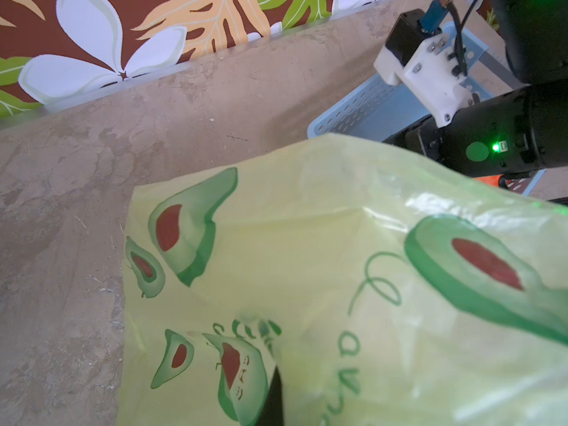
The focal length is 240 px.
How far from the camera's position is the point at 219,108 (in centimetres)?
36.1

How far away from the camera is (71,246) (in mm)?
292

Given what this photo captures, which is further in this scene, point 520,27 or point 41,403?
point 41,403

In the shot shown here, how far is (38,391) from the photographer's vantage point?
25.0 centimetres

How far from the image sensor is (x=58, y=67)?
0.34 metres

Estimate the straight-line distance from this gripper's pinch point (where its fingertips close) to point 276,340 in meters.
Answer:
0.009

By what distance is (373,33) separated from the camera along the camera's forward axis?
1.414 feet

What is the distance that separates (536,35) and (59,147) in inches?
18.69

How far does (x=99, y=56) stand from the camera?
350mm

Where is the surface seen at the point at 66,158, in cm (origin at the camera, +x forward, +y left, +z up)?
(32.4, 27.9, 6.6)

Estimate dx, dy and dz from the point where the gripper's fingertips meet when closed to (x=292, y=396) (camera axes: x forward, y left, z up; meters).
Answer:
(-0.031, 0.003, 0.003)

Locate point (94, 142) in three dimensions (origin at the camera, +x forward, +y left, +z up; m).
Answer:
(0.333, 0.251, 0.088)

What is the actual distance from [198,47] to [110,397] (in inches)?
18.02

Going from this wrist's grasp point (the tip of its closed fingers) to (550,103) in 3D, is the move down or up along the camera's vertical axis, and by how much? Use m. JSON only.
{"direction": "up", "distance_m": 0.113}

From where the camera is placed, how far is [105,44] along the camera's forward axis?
0.34 metres

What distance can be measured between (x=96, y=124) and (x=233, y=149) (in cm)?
18.8

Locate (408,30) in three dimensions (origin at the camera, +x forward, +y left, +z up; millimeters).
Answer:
(188, -102, 140)

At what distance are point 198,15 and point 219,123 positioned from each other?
0.520 feet

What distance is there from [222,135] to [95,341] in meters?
0.27

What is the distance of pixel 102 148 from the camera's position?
1.087 ft

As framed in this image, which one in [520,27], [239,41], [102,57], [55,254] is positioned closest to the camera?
[520,27]

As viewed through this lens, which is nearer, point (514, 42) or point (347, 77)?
point (514, 42)

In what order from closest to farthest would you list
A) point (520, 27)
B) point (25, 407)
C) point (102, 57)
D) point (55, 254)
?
1. point (520, 27)
2. point (25, 407)
3. point (55, 254)
4. point (102, 57)

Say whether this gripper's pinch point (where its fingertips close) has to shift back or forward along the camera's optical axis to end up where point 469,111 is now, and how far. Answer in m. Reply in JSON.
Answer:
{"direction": "forward", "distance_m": 0.089}

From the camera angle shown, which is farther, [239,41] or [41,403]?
[239,41]

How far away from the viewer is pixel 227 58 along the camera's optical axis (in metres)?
0.39

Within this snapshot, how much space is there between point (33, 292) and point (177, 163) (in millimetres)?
200
